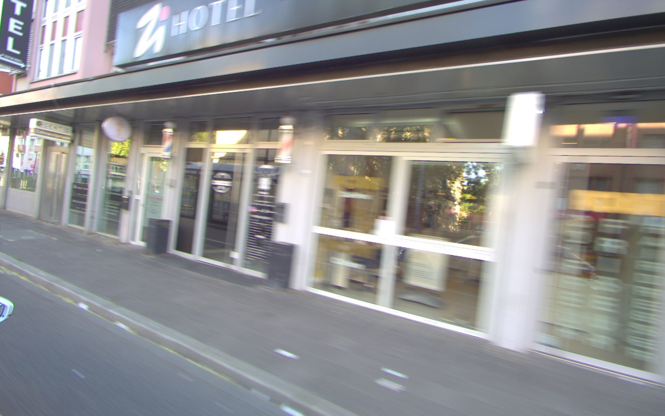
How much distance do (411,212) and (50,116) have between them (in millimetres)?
10467

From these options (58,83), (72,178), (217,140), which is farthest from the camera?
(72,178)

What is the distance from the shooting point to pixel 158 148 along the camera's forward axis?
801cm

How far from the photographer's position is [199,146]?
7292 mm

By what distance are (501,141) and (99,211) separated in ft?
32.2

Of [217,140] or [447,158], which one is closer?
[447,158]

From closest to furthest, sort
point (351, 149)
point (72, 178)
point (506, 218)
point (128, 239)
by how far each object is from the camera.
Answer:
point (506, 218) < point (351, 149) < point (128, 239) < point (72, 178)

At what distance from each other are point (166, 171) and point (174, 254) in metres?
1.89

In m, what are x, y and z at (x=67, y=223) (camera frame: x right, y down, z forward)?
(-7.86, 0.17, 10.05)

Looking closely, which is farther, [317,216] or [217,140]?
[217,140]

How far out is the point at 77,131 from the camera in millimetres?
10026

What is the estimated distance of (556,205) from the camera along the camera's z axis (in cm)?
407

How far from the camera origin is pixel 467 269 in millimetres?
10056

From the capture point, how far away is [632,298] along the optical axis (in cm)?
482

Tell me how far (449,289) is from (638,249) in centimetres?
363

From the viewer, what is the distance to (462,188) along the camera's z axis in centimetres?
997

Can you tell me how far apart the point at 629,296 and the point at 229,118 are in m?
7.30

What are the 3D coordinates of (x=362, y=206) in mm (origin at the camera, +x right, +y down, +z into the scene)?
(617, -214, 7334)

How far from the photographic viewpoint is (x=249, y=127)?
25.9 feet

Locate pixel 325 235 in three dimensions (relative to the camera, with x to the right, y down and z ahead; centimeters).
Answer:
(-13, 28, 560)

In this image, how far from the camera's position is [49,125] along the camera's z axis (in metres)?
9.55

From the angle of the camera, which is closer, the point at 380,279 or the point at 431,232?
the point at 380,279

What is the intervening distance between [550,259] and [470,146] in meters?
1.65
